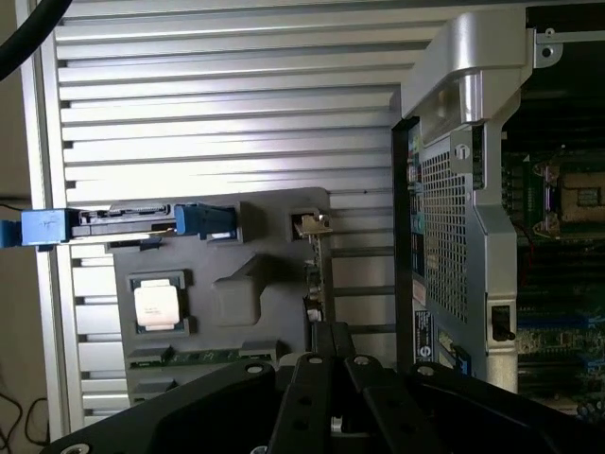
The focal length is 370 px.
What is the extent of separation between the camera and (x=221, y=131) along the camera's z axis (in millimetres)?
372

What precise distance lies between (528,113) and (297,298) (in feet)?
0.91

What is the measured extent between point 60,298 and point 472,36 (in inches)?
17.03

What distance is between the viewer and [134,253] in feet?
1.22

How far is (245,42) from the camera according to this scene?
0.36 meters

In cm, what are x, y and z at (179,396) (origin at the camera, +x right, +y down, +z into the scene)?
(-3.0, 4.0, 8.9)

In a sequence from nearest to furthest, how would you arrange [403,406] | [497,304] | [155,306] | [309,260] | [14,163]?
[403,406] → [497,304] → [309,260] → [155,306] → [14,163]

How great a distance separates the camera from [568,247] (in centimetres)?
34.4

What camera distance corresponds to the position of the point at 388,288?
0.38 meters

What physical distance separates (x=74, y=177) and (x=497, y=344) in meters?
0.40

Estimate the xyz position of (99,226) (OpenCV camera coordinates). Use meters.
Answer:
(-0.119, -0.003, 0.218)

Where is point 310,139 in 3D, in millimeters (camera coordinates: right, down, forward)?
(9, -91, 370)

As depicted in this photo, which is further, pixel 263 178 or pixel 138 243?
pixel 263 178

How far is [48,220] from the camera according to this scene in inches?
8.36

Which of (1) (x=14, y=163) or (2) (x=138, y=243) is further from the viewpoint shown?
(1) (x=14, y=163)

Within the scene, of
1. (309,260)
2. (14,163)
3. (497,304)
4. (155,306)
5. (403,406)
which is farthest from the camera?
(14,163)

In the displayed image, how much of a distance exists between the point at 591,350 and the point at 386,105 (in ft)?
1.00

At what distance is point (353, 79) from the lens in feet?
1.19

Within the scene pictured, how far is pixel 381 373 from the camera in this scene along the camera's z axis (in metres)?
0.10

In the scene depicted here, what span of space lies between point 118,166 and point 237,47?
16.9cm

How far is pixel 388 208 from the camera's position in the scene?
0.37 metres

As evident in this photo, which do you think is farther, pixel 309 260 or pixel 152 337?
pixel 152 337

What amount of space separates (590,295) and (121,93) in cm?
49.7
